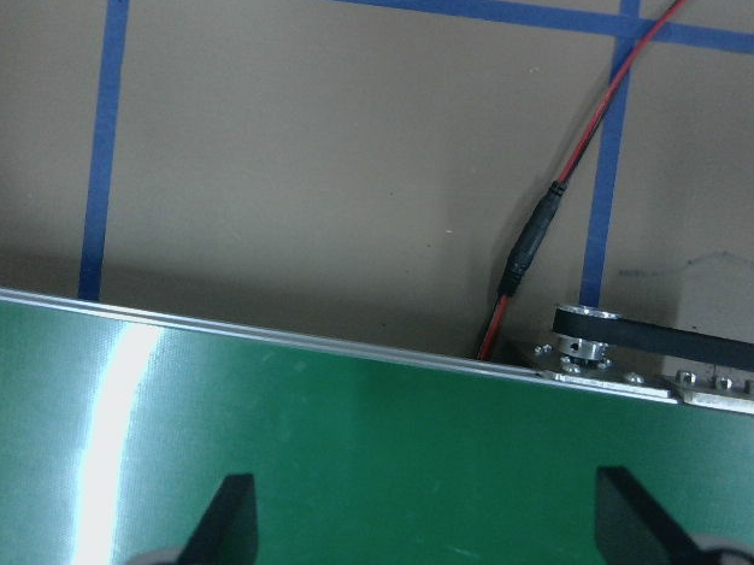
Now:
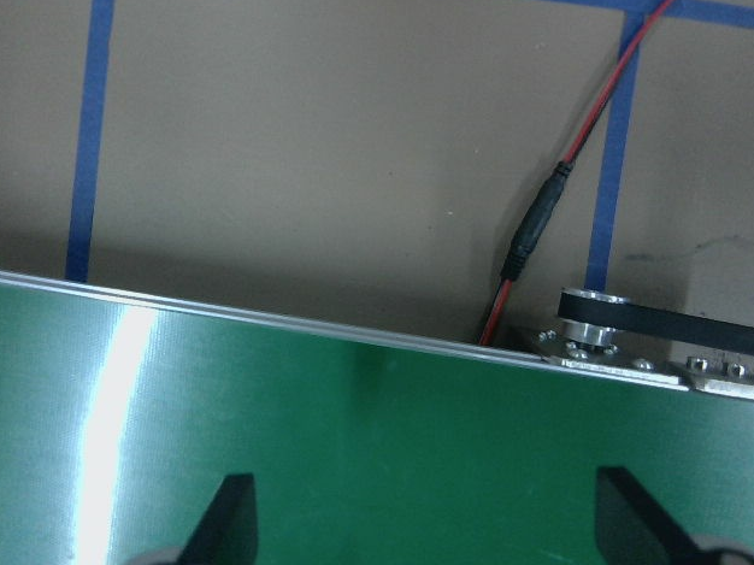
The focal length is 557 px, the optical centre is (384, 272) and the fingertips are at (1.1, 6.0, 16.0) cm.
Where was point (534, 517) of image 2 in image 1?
[533, 522]
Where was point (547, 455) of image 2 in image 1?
[544, 465]
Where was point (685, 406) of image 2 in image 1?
[676, 418]
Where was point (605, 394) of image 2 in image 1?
[598, 407]
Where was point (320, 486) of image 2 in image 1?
[321, 491]
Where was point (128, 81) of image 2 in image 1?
[139, 106]
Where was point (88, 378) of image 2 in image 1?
[89, 391]
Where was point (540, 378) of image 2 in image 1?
[536, 392]
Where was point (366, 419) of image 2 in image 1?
[367, 429]
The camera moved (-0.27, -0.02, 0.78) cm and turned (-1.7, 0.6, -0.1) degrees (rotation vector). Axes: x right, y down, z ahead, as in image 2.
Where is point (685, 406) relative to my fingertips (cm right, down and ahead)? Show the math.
Same point in image 1: (676, 418)
Lens distortion: small
Corrected for the turn = (676, 418) rotated by (1.7, -0.6, 0.1) degrees = (666, 400)
Shift in x = 666 - 685 = -19 px
Pixels from centre = 666 - 384 = 282 px
Depth = (focal length × move right - pixels from centre × move ahead) / shift = (557 × (-0.27) - 282 × 0.78) / (-19) = (-150.39 - 219.96) / (-19) = -370.35 / (-19) = 19.5 cm
Right of the camera = (x - centre x) × depth / focal length = (685 - 384) × 19.5 / 557 = 10.5 cm
Down from the camera = (y - centre y) × depth / focal length = (406 - 272) × 19.5 / 557 = 4.7 cm
From the fingertips = (right, down, depth) - fingertips = (10.5, 4.7, 19.5) - (1.1, 6.0, 16.0) = (9.4, -1.3, 3.5) cm
Between the fingers? no
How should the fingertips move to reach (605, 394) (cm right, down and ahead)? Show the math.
Same point in image 1: (598, 407)
Lens distortion: small
Corrected for the turn = (598, 407) rotated by (1.7, -0.6, 0.1) degrees = (590, 389)
Shift in x = 590 - 605 = -15 px
Pixels from centre = 590 - 384 = 206 px
Depth = (focal length × move right - pixels from centre × move ahead) / shift = (557 × (-0.27) - 206 × 0.78) / (-15) = (-150.39 - 160.68) / (-15) = -311.07 / (-15) = 20.7 cm
Right of the camera = (x - centre x) × depth / focal length = (605 - 384) × 20.7 / 557 = 8.2 cm
Down from the camera = (y - centre y) × depth / focal length = (394 - 272) × 20.7 / 557 = 4.5 cm
From the fingertips = (right, down, depth) - fingertips = (8.2, 4.5, 20.7) - (1.1, 6.0, 16.0) = (7.1, -1.5, 4.7) cm
Between the fingers? no
